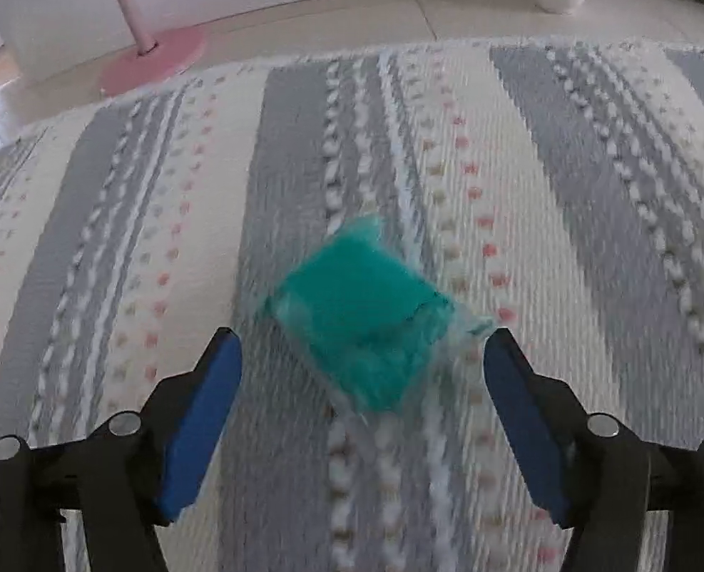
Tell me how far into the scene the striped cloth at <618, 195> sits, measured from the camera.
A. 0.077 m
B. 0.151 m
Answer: B
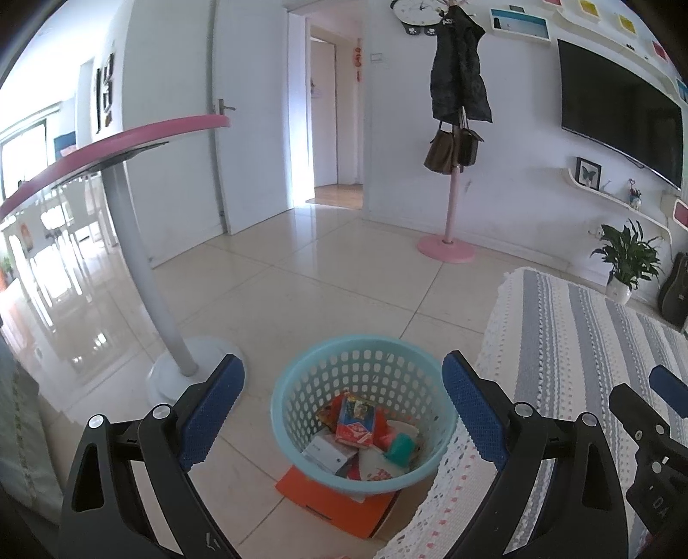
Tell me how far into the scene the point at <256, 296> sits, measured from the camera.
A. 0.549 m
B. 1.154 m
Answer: B
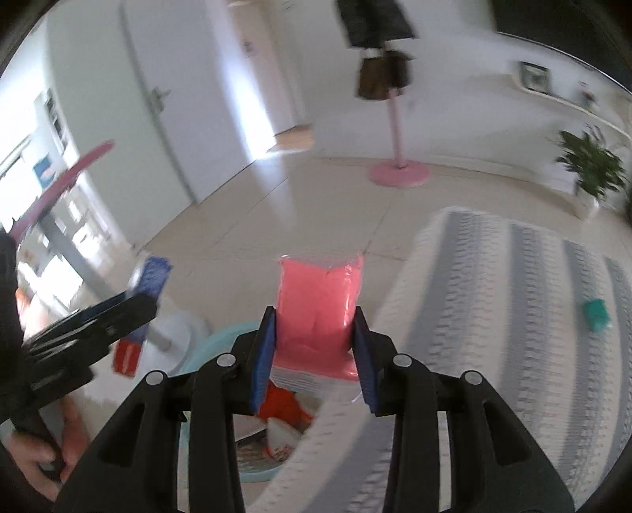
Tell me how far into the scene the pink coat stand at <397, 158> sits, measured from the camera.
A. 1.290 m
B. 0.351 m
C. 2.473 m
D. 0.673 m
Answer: A
